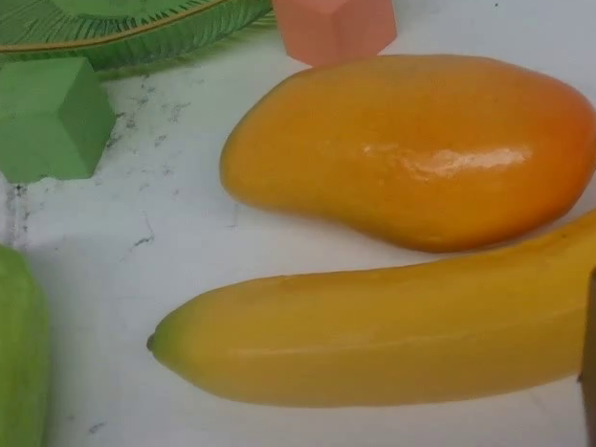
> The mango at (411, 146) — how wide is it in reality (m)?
0.065 metres
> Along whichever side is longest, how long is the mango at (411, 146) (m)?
0.109 metres
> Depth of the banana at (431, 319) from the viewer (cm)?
22.7 centimetres
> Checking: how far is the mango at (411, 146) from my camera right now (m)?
0.257 metres
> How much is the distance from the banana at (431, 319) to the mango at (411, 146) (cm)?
5.4 centimetres
